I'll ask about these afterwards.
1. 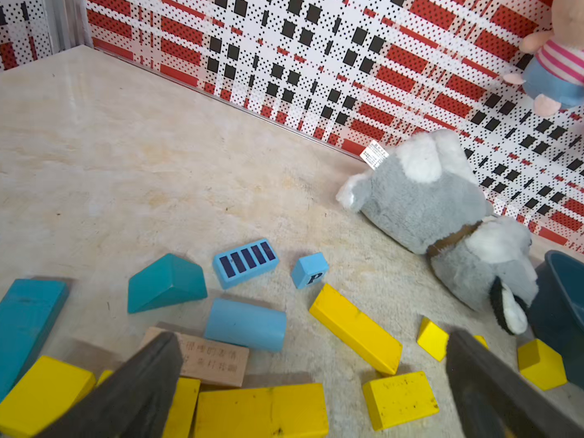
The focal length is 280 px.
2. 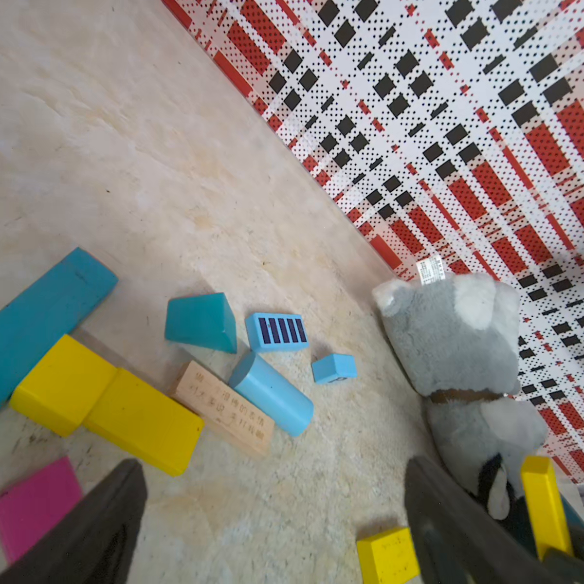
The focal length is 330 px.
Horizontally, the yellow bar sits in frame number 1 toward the left.
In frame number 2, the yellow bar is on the right.
